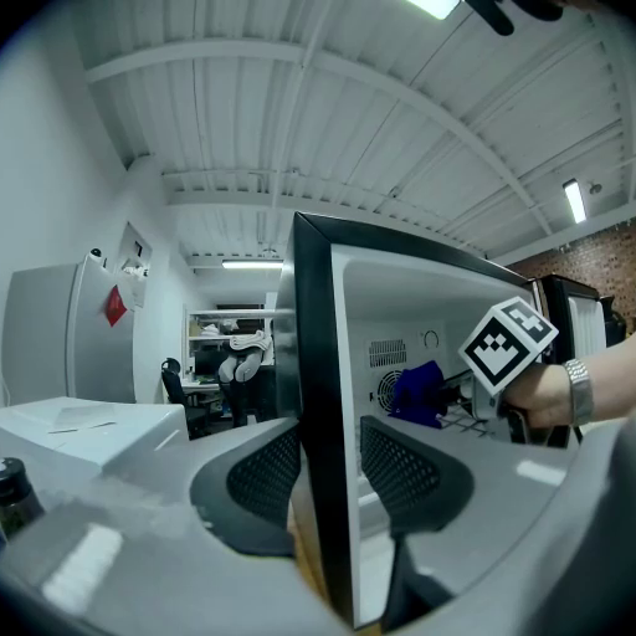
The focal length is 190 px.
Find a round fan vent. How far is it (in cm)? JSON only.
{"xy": [386, 385], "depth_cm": 33.1}
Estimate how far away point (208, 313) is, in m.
2.79
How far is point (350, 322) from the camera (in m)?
0.34
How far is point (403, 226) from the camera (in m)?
2.48
